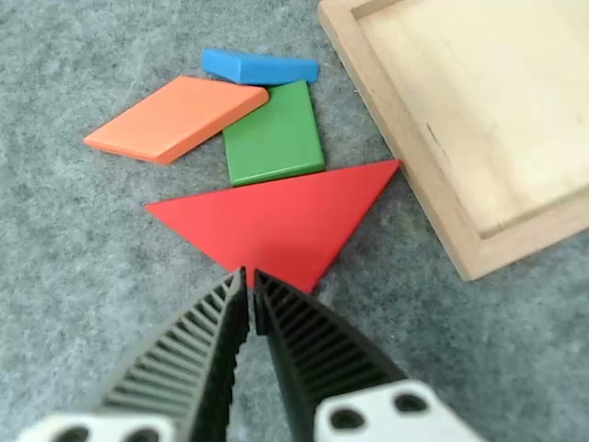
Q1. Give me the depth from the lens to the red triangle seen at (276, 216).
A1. 5.9 inches

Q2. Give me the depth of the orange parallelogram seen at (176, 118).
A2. 6.4 inches

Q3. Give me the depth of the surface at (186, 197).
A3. 6.2 inches

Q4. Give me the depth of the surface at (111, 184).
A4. 6.7 inches

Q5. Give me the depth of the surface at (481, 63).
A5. 6.5 inches

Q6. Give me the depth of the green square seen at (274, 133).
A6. 6.4 inches

